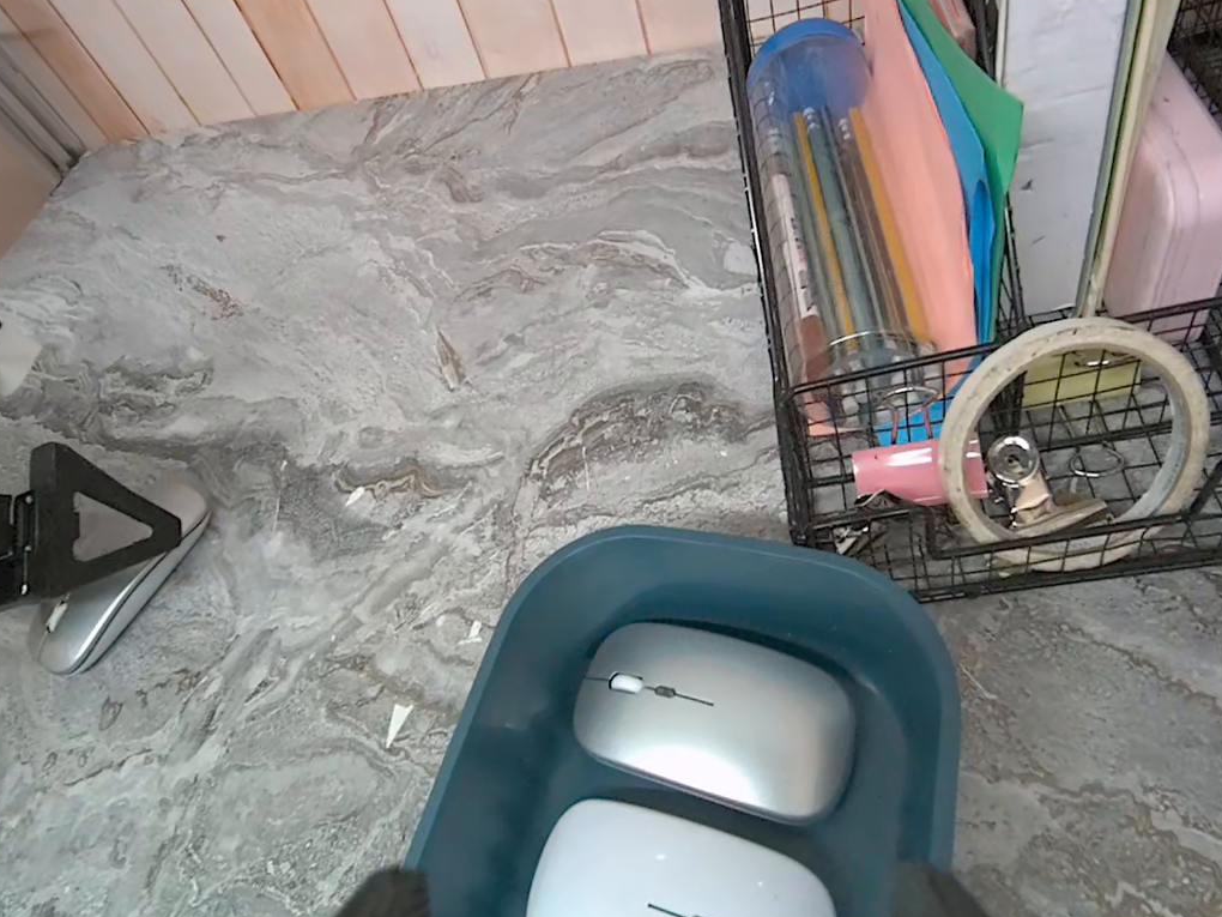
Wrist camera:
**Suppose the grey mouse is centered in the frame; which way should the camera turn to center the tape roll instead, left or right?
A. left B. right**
B. right

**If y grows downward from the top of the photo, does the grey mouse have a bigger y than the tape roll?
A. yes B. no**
A. yes

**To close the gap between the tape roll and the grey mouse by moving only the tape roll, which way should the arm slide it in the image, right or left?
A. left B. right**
A. left

